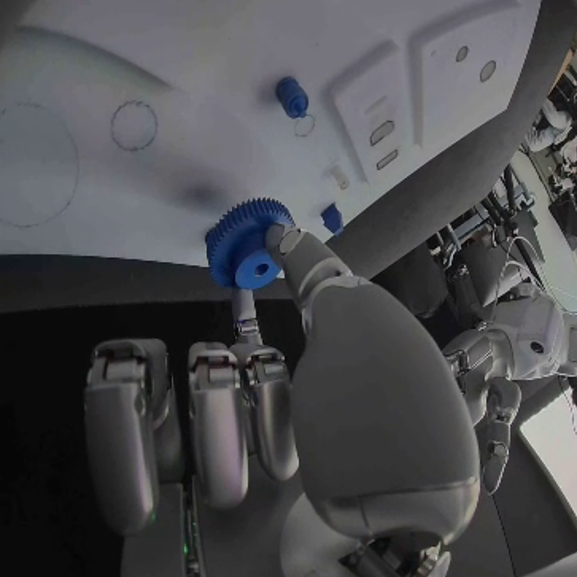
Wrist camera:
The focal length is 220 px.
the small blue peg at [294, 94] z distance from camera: 0.09 m.
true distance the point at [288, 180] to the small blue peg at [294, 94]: 0.07 m.
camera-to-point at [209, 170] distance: 0.12 m.
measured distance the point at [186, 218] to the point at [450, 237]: 1.53 m.
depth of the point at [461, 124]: 0.16 m.
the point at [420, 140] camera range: 0.17 m.
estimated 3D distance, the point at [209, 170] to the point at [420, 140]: 0.20 m.
